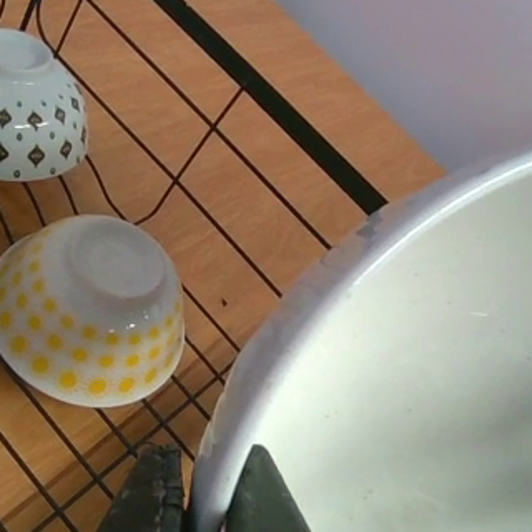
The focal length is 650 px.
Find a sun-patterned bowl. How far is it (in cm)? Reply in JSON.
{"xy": [83, 295], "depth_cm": 33.1}
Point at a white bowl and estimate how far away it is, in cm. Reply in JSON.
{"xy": [491, 398], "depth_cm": 13.7}
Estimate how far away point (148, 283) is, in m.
0.351
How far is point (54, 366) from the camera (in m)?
0.333
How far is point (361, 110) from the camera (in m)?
0.777
